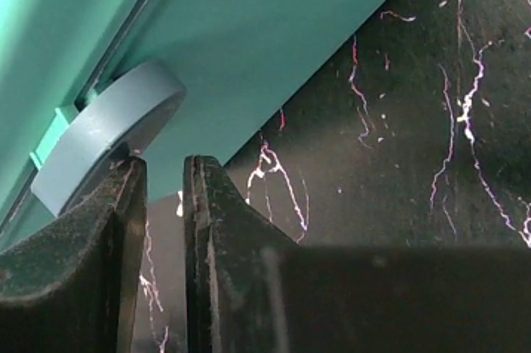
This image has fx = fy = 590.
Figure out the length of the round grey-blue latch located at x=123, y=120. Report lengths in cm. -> It's about 4.2cm long.
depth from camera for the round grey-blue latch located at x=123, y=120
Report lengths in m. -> The camera is 0.127m from the round grey-blue latch located at x=123, y=120.
